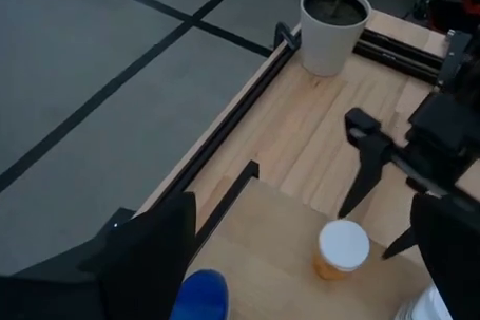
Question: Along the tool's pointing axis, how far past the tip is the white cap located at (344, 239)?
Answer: About 16.9 centimetres.

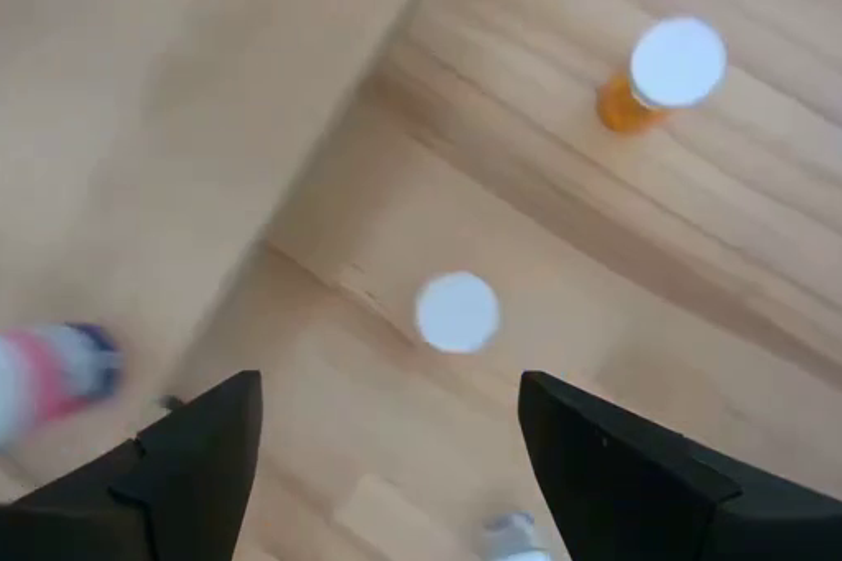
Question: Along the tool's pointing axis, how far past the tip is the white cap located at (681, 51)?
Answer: About 20.4 centimetres.

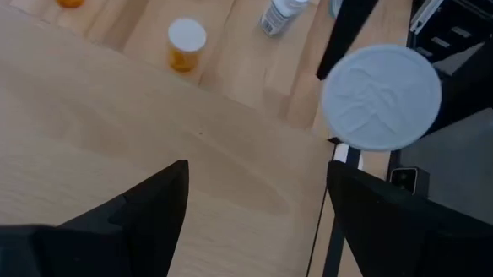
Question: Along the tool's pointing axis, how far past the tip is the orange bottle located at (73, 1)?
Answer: About 29.2 centimetres.

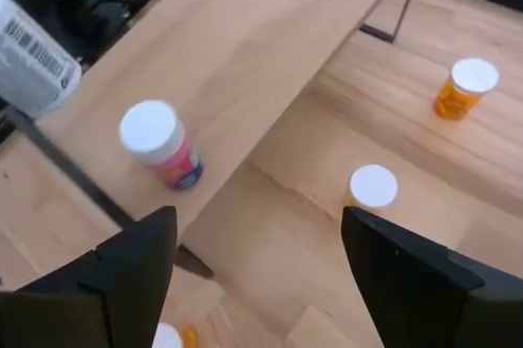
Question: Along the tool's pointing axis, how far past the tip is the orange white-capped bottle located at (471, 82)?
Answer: About 27.2 centimetres.

